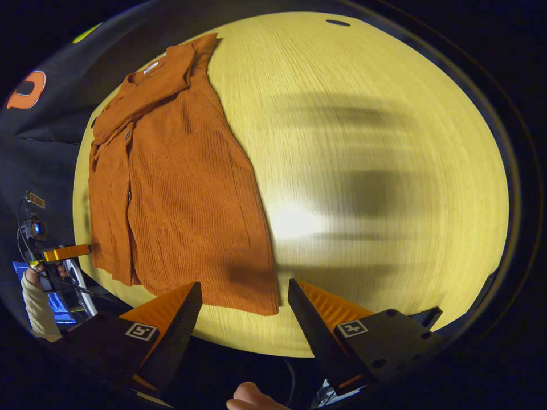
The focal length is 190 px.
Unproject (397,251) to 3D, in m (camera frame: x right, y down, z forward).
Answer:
(0.109, 0.043, 0.127)

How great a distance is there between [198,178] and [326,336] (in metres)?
0.188

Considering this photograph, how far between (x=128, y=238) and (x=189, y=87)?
0.886 feet

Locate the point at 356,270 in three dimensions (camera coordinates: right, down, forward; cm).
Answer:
(7.3, 6.2, 13.7)

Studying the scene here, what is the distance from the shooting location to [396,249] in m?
0.127

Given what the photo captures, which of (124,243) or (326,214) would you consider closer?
(326,214)

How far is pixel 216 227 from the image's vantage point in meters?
0.170

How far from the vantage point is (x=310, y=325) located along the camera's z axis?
87 mm

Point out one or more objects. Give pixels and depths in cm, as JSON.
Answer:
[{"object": "table", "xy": [362, 142], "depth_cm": 14.1}, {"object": "shirt", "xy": [174, 188], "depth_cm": 19.0}]

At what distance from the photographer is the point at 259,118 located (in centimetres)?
17.2

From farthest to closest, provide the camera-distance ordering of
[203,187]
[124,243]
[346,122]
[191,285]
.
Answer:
[124,243], [203,187], [346,122], [191,285]

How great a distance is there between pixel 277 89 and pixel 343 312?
0.772 feet

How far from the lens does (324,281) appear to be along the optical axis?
0.144 meters

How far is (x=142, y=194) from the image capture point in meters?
0.207

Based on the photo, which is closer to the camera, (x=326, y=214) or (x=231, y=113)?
(x=326, y=214)

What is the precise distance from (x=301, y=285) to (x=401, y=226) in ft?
0.330

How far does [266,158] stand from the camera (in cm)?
16.7

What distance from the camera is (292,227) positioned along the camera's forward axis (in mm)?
156
